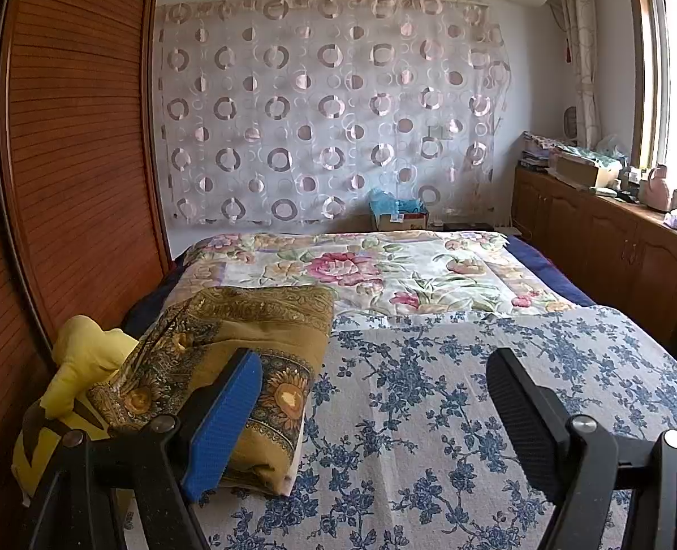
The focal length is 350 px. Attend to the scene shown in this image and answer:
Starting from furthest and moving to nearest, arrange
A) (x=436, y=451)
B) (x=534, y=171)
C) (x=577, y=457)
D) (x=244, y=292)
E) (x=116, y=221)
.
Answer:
1. (x=534, y=171)
2. (x=116, y=221)
3. (x=244, y=292)
4. (x=436, y=451)
5. (x=577, y=457)

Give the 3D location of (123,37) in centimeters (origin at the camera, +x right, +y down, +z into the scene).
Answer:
(-66.4, -68.7, 71.2)

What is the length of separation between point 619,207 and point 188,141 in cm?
231.9

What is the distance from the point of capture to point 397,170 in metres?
2.02

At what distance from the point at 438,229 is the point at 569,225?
775 mm

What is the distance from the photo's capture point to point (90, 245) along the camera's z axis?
0.73m

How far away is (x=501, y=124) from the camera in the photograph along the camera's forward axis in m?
1.91

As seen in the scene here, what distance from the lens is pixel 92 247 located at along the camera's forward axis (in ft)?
2.43

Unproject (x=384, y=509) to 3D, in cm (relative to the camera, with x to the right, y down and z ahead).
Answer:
(3.1, 18.5, 23.1)

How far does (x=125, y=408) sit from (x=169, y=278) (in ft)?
3.17

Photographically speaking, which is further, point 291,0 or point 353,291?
point 291,0

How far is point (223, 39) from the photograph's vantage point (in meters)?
1.59

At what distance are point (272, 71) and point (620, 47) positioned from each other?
6.771 feet

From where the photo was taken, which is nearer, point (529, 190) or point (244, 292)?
point (244, 292)

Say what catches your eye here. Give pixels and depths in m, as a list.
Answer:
- bed [439,450]: 0.274 m

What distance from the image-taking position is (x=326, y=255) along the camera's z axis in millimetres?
1306

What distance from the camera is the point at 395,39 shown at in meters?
1.66

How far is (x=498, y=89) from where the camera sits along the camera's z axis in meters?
1.80
